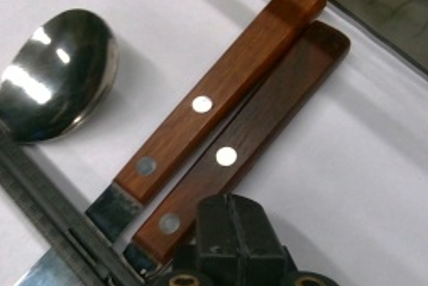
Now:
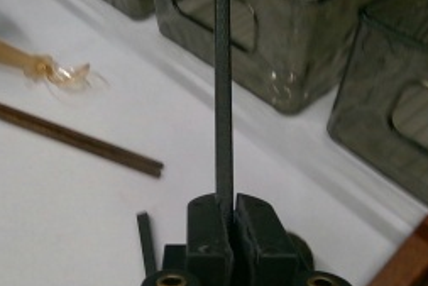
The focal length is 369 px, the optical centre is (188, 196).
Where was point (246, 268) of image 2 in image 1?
on the gripper
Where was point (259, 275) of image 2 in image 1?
on the gripper
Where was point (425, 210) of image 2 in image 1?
out of view
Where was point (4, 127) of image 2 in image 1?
out of view
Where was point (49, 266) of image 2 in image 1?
out of view
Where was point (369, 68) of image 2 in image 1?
out of view
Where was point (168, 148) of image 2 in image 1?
out of view
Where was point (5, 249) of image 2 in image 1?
out of view
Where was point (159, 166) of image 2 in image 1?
out of view
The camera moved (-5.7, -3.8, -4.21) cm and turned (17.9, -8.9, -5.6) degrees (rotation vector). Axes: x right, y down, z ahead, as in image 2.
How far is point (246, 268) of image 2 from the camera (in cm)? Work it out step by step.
Same point in image 1: it moves with the camera, so can't triangulate
Depth by eye ≈ 7.8 cm
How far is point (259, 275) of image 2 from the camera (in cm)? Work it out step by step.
Same point in image 1: it moves with the camera, so can't triangulate
Depth by eye ≈ 7.2 cm
